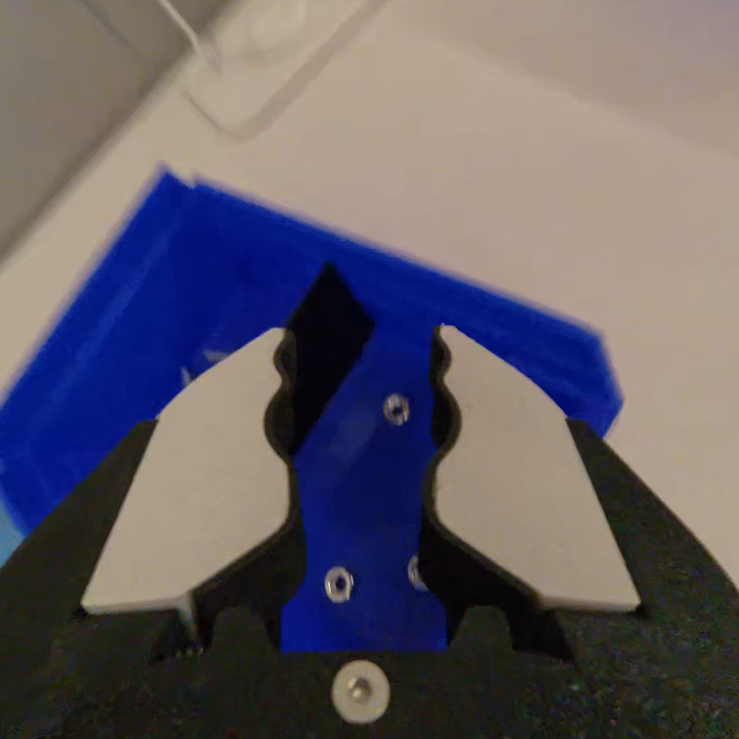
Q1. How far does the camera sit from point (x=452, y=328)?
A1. about 12.5 cm

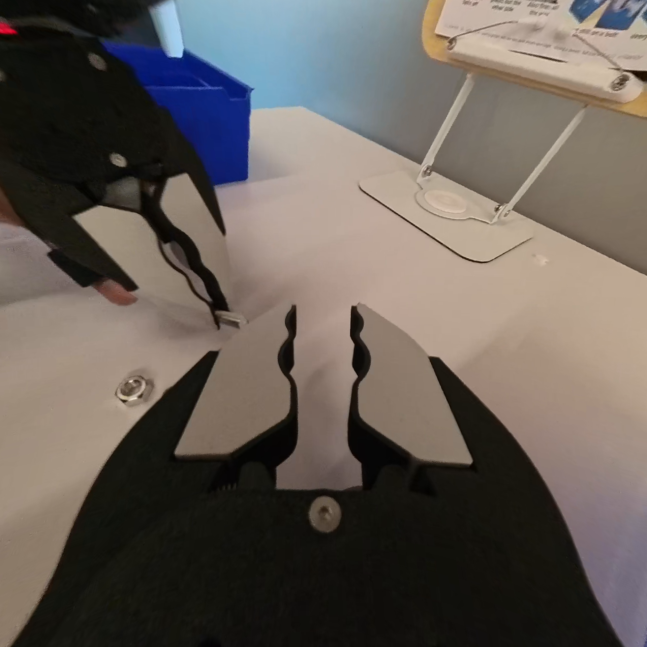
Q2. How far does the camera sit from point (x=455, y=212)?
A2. about 37.4 cm

